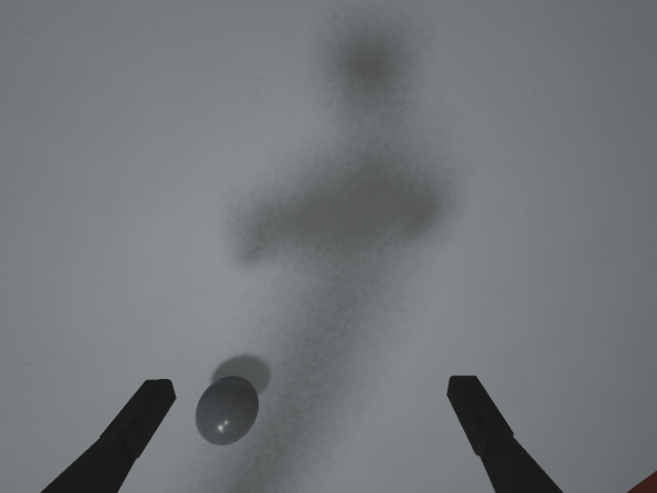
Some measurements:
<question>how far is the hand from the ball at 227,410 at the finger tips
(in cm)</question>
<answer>10.4 centimeters</answer>
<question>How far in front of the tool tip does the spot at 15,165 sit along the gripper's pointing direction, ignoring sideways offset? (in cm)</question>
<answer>7.4 centimeters</answer>
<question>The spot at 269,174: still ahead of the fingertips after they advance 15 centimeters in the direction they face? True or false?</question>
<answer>False</answer>
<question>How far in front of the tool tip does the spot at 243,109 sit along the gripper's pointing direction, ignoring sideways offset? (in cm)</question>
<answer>10.7 centimeters</answer>
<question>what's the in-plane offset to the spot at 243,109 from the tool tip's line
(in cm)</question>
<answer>Left: 4.8 centimeters, then up: 11.5 centimeters</answer>
